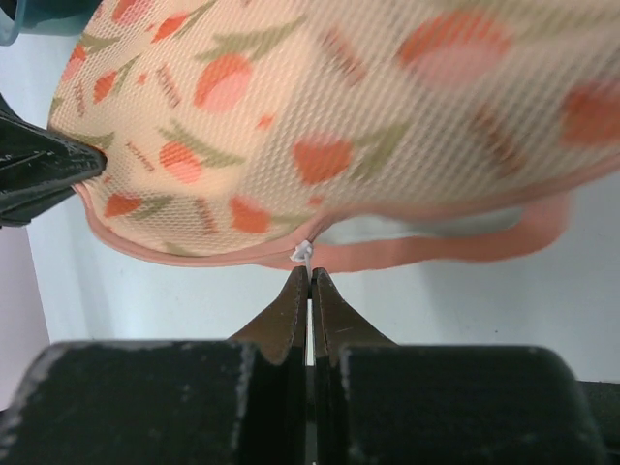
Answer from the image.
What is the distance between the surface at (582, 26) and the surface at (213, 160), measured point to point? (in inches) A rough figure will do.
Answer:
5 inches
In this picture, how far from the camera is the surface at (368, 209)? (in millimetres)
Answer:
153 millimetres
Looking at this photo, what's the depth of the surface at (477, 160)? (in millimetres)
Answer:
126 millimetres
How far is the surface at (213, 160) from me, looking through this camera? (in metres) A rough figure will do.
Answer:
0.17 metres
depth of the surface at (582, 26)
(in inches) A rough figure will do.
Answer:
4 inches
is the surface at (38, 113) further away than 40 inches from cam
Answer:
nope
